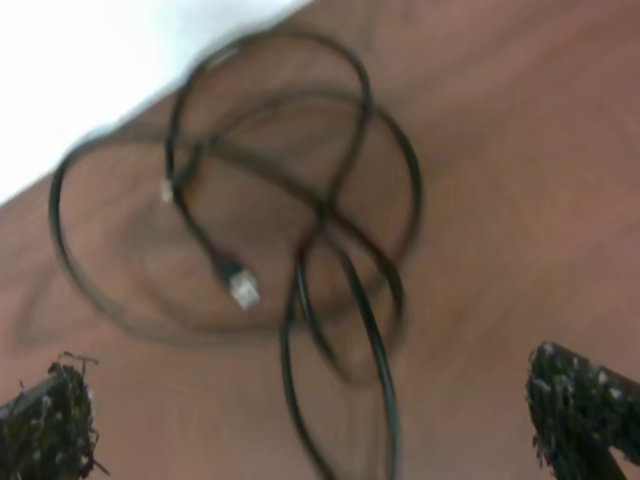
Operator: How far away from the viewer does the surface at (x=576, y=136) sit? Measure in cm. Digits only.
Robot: 25.7
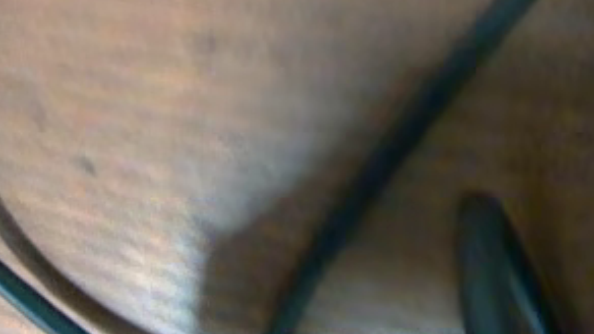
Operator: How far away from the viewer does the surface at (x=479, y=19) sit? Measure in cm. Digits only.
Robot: 9.8
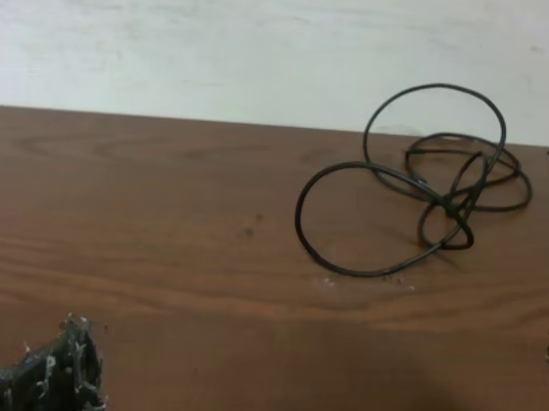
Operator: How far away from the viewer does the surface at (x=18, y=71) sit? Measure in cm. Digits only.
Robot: 60.7
